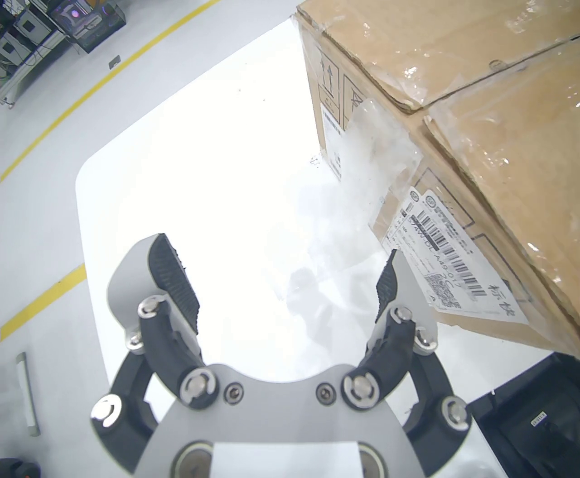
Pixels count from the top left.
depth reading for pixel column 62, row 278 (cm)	118.7
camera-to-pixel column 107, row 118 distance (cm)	142.1
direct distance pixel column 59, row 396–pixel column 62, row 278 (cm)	63.8
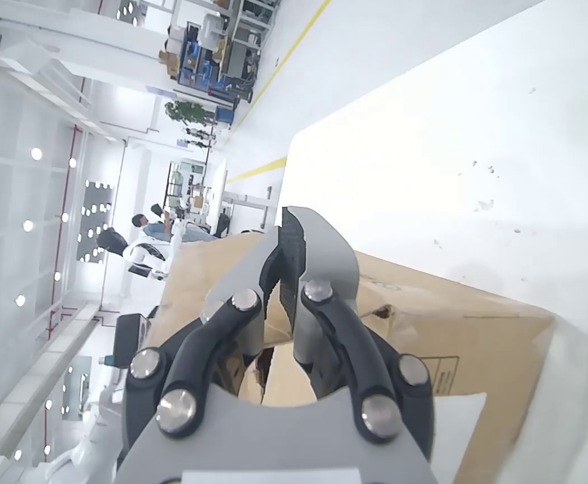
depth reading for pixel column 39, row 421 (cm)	498.8
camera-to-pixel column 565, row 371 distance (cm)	18.0
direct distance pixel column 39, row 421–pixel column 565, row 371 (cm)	796.8
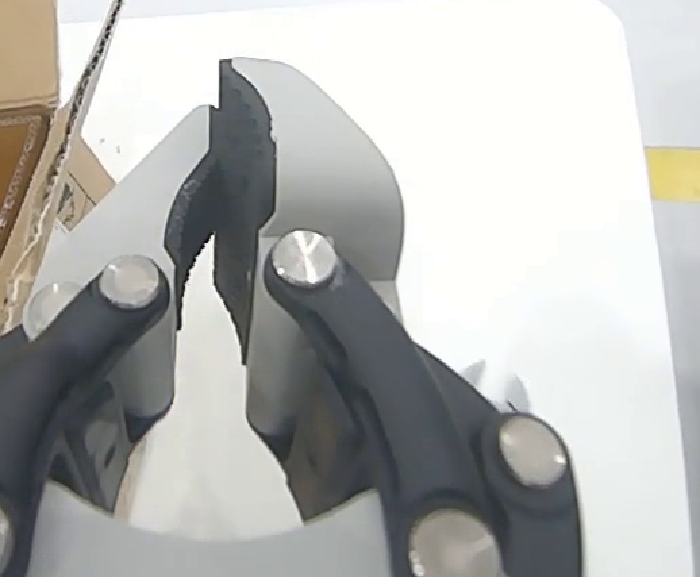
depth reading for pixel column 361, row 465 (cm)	8.1
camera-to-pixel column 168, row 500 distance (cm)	36.0
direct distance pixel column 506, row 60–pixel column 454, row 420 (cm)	41.3
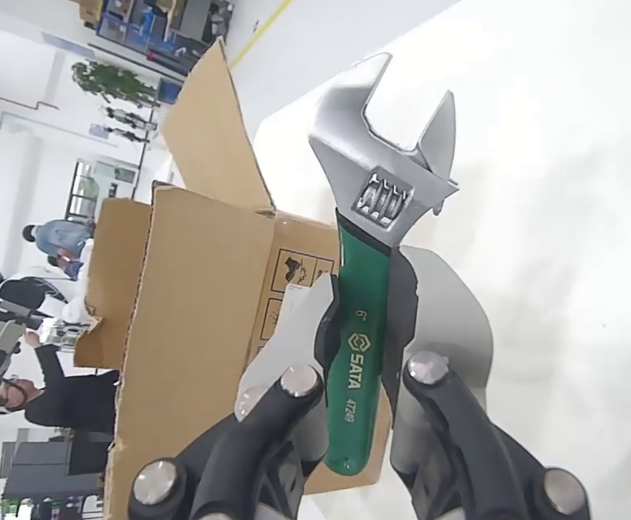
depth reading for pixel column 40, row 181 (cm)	632.3
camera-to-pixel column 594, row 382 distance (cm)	20.5
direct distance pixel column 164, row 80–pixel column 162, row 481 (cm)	611.8
